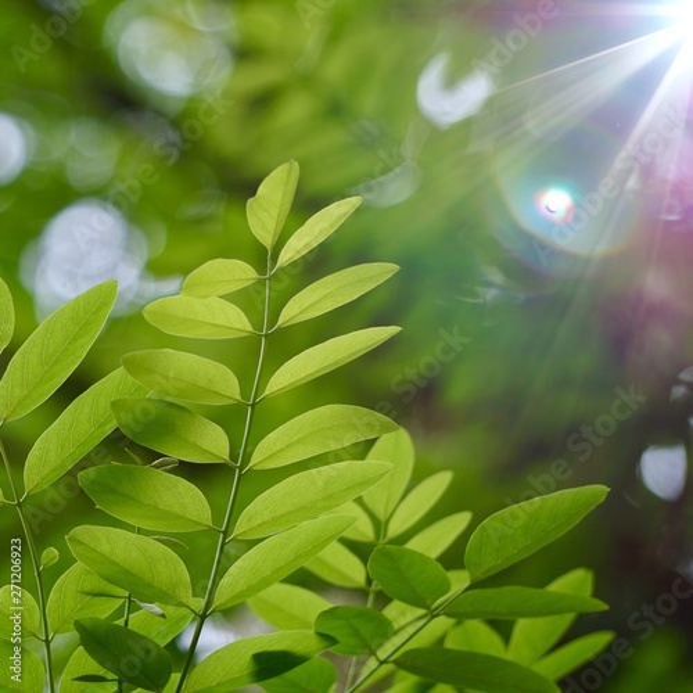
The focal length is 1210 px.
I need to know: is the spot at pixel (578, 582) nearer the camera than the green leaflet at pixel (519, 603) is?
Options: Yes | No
No
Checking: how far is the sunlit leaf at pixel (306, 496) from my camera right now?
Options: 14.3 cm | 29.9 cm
29.9 cm
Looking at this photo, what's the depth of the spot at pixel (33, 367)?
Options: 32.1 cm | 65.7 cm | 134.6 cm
32.1 cm
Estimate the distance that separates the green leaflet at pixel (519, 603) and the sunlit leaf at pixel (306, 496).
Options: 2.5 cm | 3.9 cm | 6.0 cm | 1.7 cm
6.0 cm
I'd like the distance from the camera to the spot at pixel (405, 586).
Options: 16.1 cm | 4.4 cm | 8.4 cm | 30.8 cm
30.8 cm
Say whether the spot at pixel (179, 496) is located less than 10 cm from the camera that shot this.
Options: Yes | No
No
